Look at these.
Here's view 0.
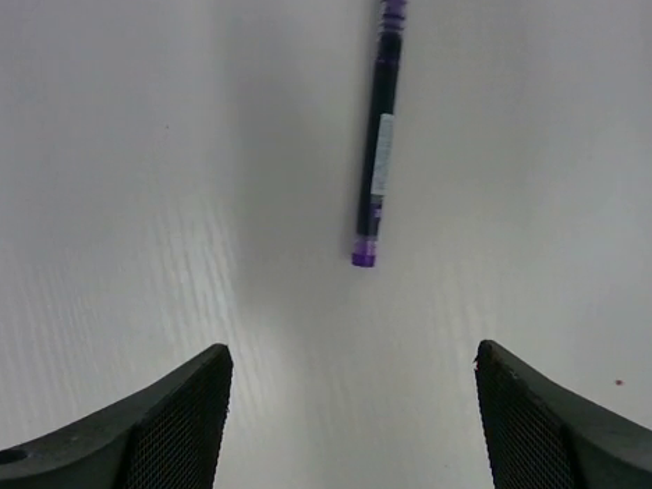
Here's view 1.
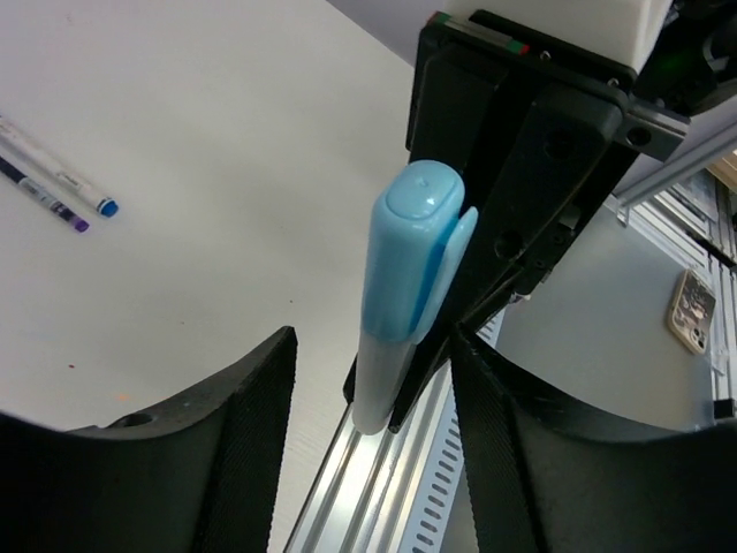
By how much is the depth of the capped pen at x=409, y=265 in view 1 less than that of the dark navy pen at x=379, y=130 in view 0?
4.4 inches.
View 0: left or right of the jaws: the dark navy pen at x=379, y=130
Right.
